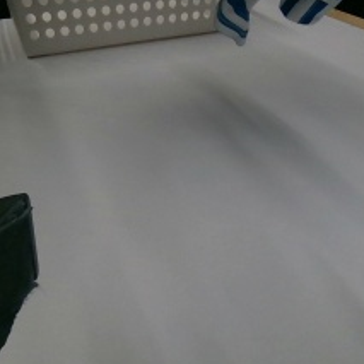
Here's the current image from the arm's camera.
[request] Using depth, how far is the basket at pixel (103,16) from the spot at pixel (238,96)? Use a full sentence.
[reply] A string stretched from the basket at pixel (103,16) to the spot at pixel (238,96) would measure 6.9 inches.
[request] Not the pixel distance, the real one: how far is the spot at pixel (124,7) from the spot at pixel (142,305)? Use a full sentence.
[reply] The distance from the spot at pixel (124,7) to the spot at pixel (142,305) is 12.9 inches.
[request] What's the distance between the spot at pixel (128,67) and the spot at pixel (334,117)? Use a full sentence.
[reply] As the crow flies, the spot at pixel (128,67) to the spot at pixel (334,117) is 7.8 inches.
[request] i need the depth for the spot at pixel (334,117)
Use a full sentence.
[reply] The range from the camera to the spot at pixel (334,117) is 11.5 inches.
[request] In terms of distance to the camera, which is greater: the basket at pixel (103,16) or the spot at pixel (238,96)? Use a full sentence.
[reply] Out of the basket at pixel (103,16) and the spot at pixel (238,96), the one further from the camera is the basket at pixel (103,16).
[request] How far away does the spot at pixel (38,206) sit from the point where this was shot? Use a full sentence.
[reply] The distance between the lens and the spot at pixel (38,206) is 8.4 inches.
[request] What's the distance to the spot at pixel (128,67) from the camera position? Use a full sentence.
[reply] Looking through the camera, the spot at pixel (128,67) is about 14.4 inches away.
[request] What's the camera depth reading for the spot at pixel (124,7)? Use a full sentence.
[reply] From where the picture was taken, the spot at pixel (124,7) is about 15.3 inches away.
